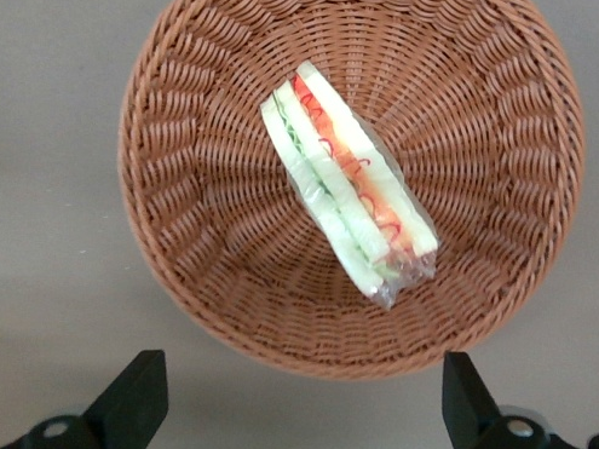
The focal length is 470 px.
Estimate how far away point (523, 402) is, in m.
0.403
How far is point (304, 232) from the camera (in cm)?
34.8
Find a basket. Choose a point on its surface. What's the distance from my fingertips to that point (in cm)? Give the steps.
Where the fingertips would meet: pixel (308, 358), depth ~ 16.3 cm
Basket: pixel (435, 47), depth ~ 31.5 cm
Forward = object depth - fingertip depth = 31.5 - 16.3 = 15.2 cm
Right of the fingertips ~ 7.4 cm
Down from the fingertips ~ -16.1 cm
Distance = sqrt(forward**2 + right**2 + down**2) = sqrt(15.2**2 + 7.4**2 + (-16.1)**2) = 23.3 cm
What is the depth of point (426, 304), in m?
0.353
